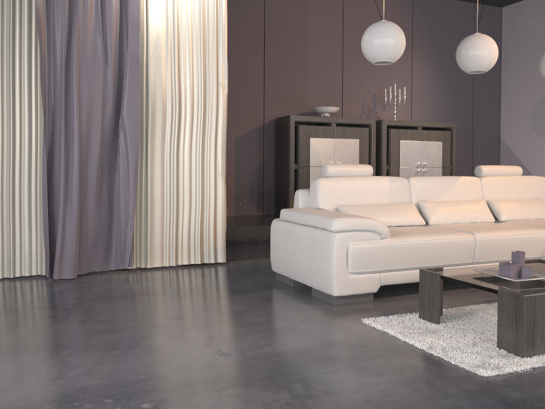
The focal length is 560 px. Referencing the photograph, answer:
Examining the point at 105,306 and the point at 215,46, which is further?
the point at 215,46

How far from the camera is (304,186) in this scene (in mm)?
5901

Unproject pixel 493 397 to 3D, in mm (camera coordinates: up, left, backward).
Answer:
(-698, -802, -2053)

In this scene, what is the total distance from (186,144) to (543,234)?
2.81 meters

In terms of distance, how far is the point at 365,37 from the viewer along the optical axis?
3.79 m

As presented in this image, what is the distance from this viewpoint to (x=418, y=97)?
22.8 feet

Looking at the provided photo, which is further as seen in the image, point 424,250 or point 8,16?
point 8,16

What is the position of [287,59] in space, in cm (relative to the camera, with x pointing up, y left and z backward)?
(162, -17, -618)

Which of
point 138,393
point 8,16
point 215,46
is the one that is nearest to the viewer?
point 138,393

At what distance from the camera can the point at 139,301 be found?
136 inches

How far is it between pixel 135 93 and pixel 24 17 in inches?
37.3

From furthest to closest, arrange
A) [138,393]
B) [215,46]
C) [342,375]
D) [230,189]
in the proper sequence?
[230,189]
[215,46]
[342,375]
[138,393]

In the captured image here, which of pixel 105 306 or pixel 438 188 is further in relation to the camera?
pixel 438 188

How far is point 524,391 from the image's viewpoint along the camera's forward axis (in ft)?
6.93

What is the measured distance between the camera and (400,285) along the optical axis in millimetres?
3961

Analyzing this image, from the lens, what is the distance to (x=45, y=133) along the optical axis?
13.2 feet

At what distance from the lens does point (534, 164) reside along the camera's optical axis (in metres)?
7.03

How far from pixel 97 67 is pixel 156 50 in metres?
0.54

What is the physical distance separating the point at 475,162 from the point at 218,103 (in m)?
4.15

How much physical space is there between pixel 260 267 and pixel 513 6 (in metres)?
5.21

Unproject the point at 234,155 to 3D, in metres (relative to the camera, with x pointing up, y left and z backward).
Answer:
(0.53, 0.41, -5.99)

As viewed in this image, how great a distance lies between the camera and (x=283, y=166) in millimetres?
5965

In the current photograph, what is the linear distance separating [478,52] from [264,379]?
3.00 metres
